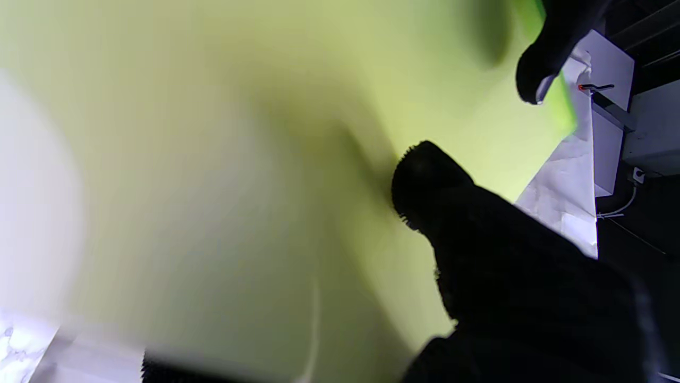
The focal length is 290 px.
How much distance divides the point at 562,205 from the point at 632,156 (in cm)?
126.7

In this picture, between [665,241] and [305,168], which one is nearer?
[305,168]

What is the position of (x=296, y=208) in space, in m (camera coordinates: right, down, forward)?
(-0.010, 0.004, 0.083)

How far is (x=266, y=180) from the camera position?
0.255 feet

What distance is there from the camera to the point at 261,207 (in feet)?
0.251

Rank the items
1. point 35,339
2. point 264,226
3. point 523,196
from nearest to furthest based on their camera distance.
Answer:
point 264,226, point 35,339, point 523,196

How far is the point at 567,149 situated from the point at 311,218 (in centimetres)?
109.2

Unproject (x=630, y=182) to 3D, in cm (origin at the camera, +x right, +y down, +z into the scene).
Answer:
(174.8, -7.4, 167.7)

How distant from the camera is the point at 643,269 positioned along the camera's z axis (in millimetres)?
1611

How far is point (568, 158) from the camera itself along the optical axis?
2.858 feet

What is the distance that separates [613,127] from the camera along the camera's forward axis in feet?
5.169

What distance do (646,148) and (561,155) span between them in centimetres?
112.9

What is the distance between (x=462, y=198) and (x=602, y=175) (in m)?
2.151

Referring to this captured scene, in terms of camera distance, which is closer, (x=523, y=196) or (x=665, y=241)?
(x=523, y=196)

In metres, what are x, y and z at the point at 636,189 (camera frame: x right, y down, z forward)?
(1.785, -0.033, 1.674)

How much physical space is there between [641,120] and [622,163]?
9.42 inches

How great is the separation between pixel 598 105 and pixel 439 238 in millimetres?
2097

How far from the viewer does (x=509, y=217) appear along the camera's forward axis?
62mm

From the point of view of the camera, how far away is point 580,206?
812 millimetres

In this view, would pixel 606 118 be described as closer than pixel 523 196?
No

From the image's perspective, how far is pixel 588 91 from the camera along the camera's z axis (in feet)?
3.411

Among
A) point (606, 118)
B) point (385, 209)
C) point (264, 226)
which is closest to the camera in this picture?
point (264, 226)

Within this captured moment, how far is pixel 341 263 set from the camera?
90 millimetres
